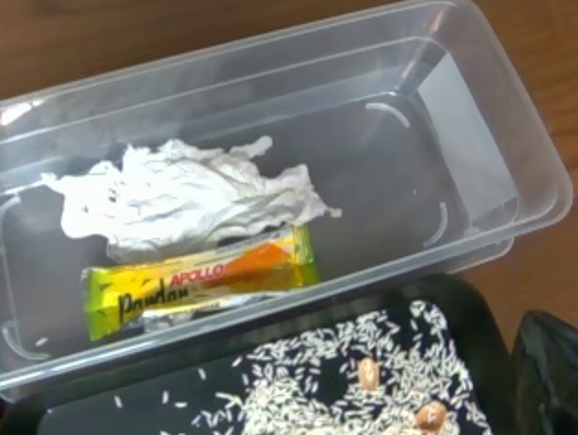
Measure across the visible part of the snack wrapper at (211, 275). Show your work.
Actual size ~ 13.4 cm
Edges: (84, 306), (312, 251)
Size in the image = sqrt((312 - 84)**2 + (306 - 251)**2) = 235 px
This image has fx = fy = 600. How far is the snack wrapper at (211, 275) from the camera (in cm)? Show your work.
Distance from the camera = focal length * actual size / size in the image = 600 * 13.4 / 235 = 34.2 cm
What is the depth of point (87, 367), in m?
0.287
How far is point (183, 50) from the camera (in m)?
0.429
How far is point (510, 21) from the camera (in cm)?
43.8
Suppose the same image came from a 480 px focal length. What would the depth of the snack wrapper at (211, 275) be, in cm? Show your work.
Distance from the camera = focal length * actual size / size in the image = 480 * 13.4 / 235 = 27.4 cm
